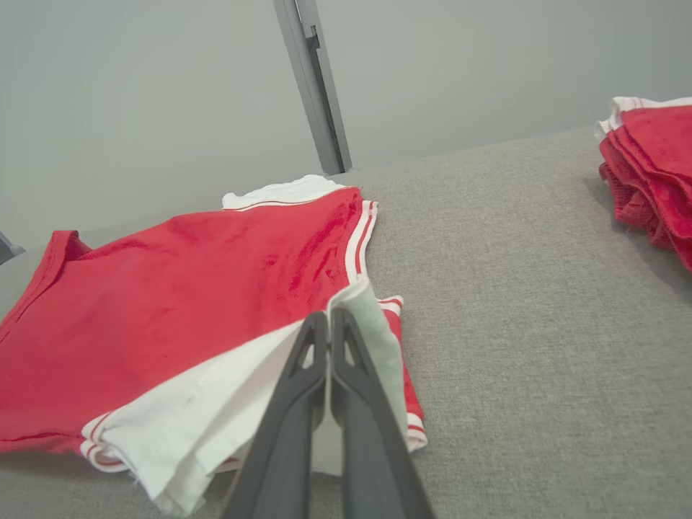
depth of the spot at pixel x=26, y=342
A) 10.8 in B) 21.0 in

A

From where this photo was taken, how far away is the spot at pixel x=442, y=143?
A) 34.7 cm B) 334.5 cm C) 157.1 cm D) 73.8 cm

D

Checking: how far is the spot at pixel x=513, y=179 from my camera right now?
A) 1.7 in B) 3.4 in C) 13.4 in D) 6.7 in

C

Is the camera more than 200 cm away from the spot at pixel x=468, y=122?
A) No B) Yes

A

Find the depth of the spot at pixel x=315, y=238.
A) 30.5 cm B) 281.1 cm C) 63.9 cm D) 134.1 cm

A

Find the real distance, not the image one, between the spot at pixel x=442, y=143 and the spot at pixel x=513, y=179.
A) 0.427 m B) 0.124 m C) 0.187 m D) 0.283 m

A

